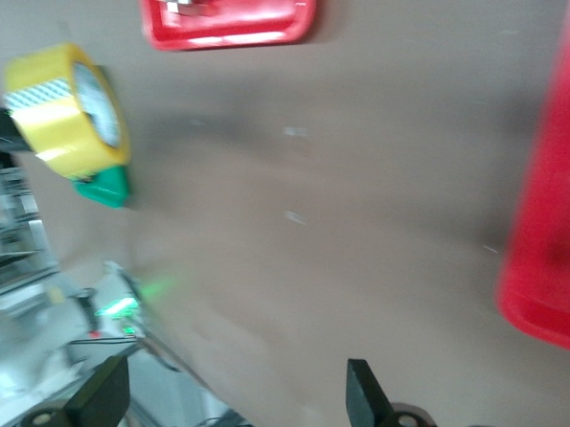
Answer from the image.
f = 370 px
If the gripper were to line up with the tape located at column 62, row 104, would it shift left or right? left
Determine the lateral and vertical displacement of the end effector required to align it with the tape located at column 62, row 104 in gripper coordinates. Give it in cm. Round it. 15 cm to the left, 14 cm up
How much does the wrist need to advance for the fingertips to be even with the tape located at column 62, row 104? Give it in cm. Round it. 14 cm
